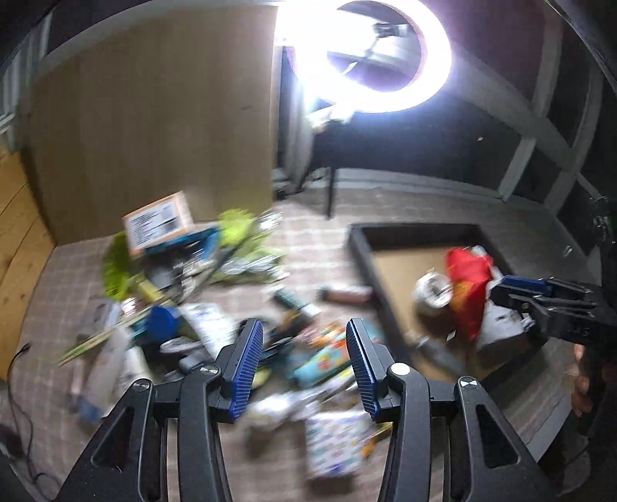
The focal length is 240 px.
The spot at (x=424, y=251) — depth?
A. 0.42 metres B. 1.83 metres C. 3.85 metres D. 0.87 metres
A
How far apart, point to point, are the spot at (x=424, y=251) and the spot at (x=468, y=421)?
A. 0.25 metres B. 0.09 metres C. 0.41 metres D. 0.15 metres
C
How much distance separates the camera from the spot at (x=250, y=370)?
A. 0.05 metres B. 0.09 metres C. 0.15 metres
B
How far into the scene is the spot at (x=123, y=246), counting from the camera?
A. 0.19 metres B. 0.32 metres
B
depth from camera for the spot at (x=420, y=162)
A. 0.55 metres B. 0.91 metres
A
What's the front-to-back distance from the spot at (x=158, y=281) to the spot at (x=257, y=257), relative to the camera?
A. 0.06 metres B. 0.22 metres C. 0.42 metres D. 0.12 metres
A
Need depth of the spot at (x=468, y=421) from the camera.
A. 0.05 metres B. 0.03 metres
A
